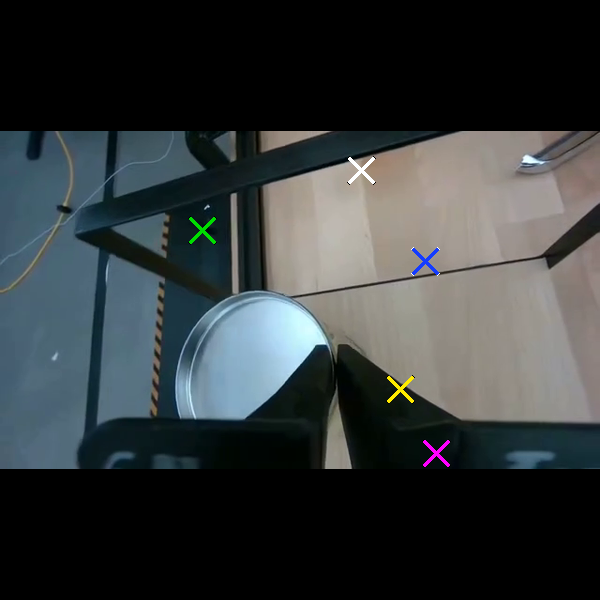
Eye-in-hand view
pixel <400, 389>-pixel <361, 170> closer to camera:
pixel <400, 389>
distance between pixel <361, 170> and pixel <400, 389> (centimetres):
25.4
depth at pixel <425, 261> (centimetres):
24.4
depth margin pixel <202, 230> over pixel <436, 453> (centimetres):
70.8
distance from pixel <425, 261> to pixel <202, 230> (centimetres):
62.9
